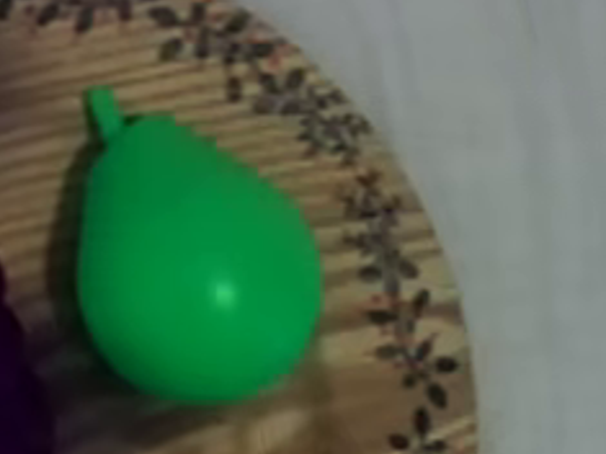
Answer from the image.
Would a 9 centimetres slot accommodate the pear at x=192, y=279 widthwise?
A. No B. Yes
B
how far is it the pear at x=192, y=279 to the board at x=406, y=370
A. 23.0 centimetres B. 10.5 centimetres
B
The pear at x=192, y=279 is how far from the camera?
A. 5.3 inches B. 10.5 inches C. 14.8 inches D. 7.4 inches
B
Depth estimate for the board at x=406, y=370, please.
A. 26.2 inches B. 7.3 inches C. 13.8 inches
C
